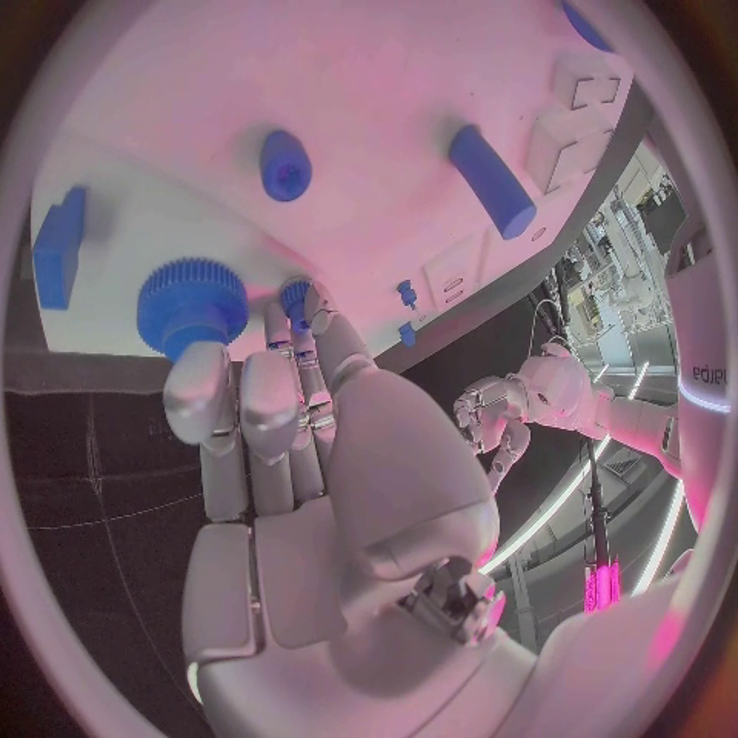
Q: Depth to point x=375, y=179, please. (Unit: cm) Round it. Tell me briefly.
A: The distance from the camera to point x=375, y=179 is 8 centimetres.
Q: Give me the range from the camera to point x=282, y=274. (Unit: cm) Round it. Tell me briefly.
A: From the viewpoint of this photo, point x=282, y=274 is 12 centimetres away.
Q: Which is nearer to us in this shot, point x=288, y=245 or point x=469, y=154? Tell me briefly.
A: Of point x=288, y=245 and point x=469, y=154, the one in front from the camera's view is point x=469, y=154.
